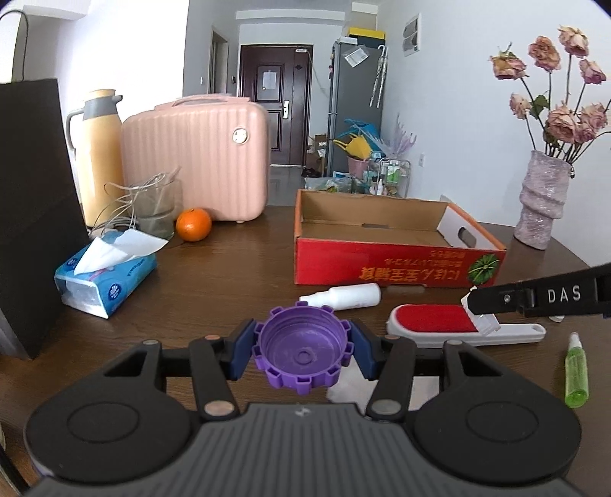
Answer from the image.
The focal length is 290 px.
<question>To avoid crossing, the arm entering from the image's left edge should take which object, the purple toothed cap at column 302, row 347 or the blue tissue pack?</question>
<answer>the blue tissue pack</answer>
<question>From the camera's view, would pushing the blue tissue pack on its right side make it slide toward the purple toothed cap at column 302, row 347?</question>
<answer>no</answer>
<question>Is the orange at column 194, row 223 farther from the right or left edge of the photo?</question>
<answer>right</answer>
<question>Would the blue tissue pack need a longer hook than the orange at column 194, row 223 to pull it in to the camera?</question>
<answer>no</answer>
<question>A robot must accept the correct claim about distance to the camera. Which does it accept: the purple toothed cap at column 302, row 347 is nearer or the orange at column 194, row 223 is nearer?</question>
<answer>the purple toothed cap is nearer</answer>
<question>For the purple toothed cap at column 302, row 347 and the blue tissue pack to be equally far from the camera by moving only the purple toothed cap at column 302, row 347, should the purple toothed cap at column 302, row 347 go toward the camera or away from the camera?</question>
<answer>away from the camera</answer>
